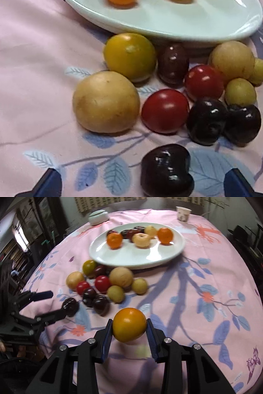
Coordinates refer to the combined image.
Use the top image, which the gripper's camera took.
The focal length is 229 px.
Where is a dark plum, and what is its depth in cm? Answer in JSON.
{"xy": [166, 174], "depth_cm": 12.2}
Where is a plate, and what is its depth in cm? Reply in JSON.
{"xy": [179, 17], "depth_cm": 24.0}
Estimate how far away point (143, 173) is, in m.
0.13
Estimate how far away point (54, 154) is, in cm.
14.3
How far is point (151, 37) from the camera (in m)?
0.18
